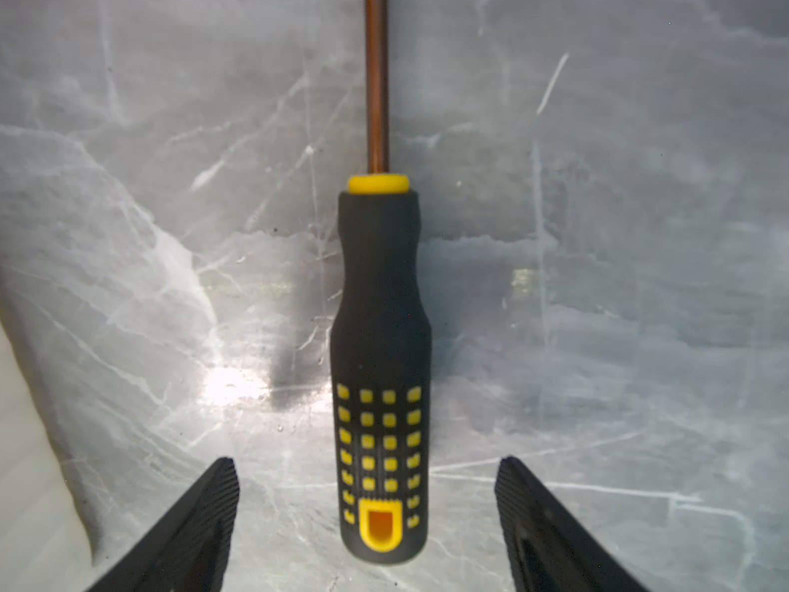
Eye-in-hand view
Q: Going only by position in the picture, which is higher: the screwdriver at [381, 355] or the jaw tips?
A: the screwdriver at [381, 355]
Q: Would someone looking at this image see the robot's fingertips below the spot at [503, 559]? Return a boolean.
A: false
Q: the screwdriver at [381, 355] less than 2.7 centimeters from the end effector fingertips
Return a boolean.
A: false
